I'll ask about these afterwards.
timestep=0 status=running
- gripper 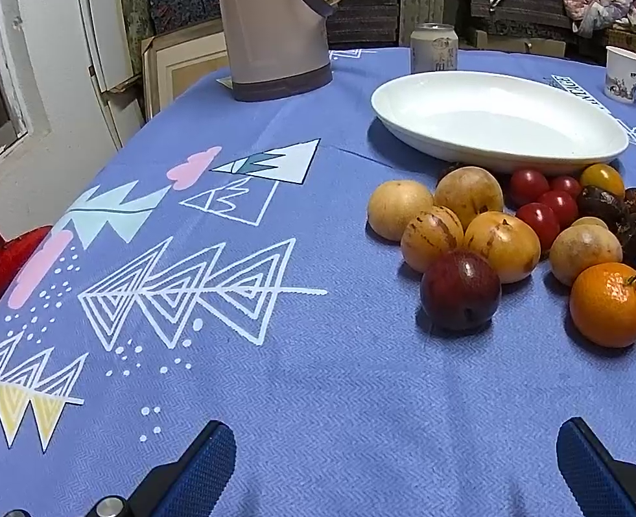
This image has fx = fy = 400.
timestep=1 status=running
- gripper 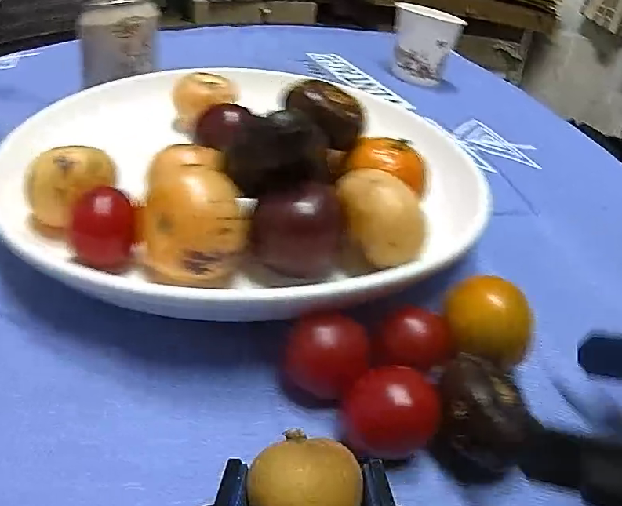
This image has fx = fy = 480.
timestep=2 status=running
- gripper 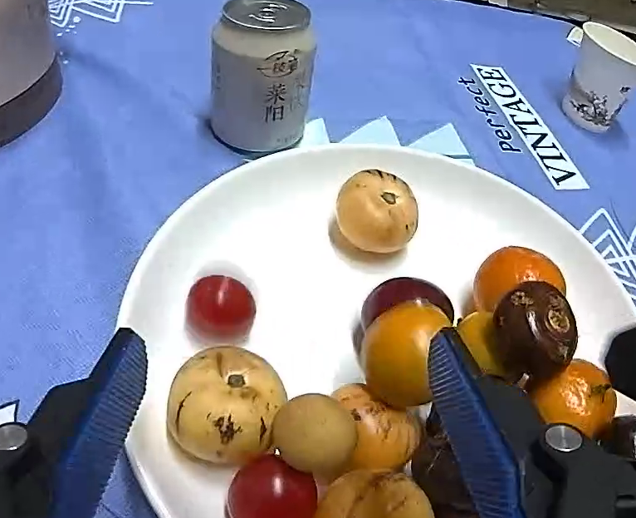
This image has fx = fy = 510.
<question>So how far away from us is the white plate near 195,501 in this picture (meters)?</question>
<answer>0.167 meters.</answer>
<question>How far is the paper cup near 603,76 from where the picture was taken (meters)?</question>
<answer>0.371 meters.</answer>
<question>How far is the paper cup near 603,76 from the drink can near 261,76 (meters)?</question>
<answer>0.299 meters.</answer>
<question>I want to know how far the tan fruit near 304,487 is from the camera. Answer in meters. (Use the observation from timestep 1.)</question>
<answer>0.097 meters.</answer>
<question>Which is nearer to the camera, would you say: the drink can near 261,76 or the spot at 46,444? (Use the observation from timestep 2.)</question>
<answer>The spot at 46,444.</answer>
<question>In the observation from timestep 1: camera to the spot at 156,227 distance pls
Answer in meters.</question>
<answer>0.168 meters.</answer>
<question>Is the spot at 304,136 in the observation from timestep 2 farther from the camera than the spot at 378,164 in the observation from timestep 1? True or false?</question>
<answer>True.</answer>
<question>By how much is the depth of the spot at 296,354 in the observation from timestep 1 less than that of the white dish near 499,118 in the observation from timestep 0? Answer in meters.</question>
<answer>0.237 meters.</answer>
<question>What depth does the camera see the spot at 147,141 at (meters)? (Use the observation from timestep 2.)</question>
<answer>0.318 meters.</answer>
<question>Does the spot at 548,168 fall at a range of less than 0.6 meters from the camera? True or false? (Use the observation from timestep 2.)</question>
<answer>True.</answer>
